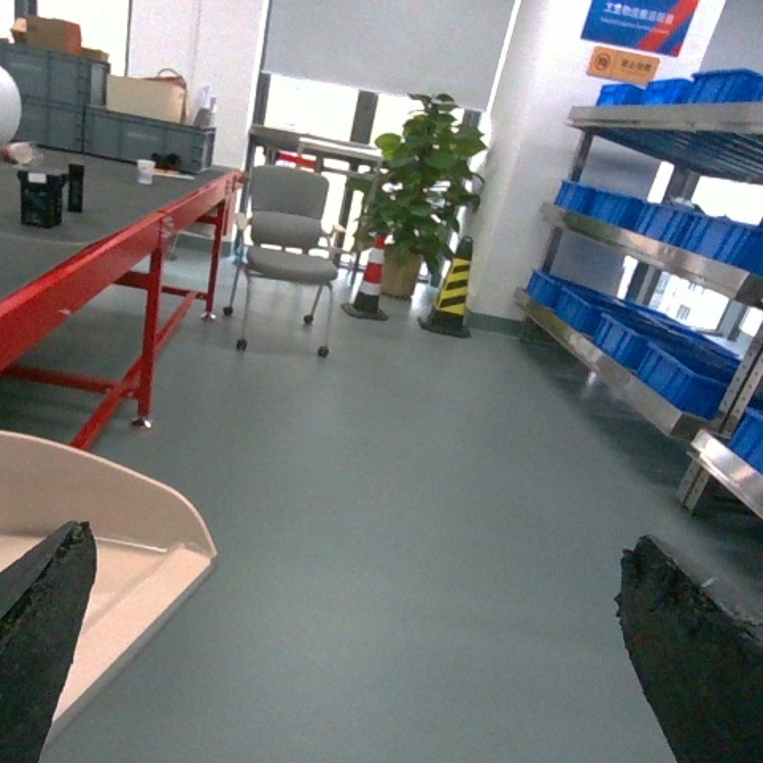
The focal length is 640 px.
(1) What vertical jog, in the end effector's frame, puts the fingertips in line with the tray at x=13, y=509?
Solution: 14.9 cm down
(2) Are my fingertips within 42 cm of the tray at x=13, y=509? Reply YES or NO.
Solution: YES
